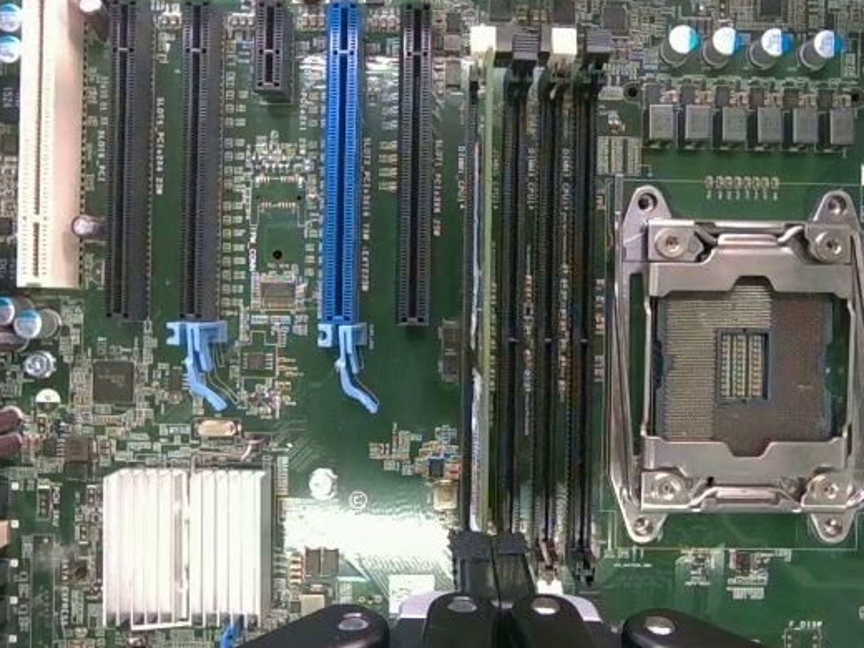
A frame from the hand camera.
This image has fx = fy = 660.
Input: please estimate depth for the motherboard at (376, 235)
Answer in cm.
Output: 19.0 cm.
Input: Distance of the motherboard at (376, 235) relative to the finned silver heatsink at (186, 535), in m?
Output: 0.100 m.
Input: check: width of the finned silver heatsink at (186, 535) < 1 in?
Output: No.
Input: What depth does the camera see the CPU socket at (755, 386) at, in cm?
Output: 18.8 cm.
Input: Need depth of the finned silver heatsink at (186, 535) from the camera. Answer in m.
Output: 0.181 m.
